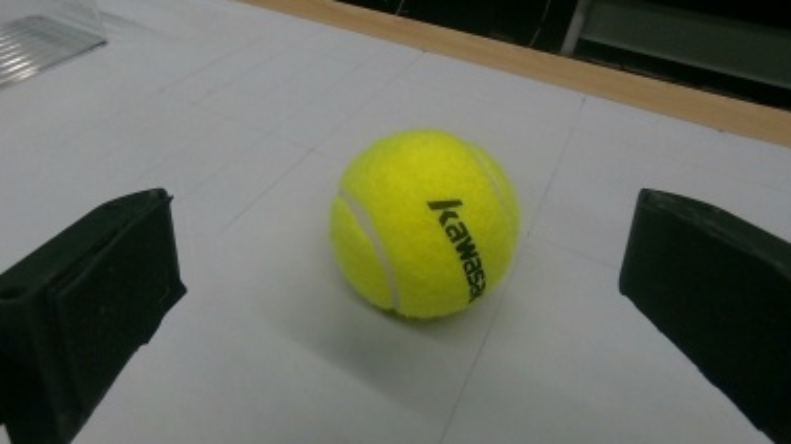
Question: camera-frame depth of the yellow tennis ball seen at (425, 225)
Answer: 13.6 centimetres.

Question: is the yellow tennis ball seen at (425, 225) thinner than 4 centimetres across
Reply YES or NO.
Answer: NO.

